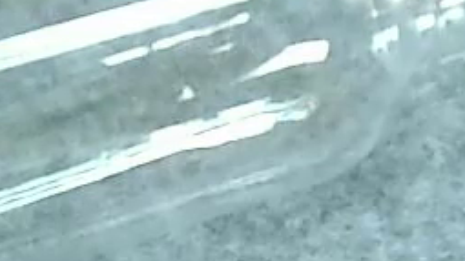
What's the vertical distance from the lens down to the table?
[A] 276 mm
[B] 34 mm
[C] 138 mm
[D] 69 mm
C
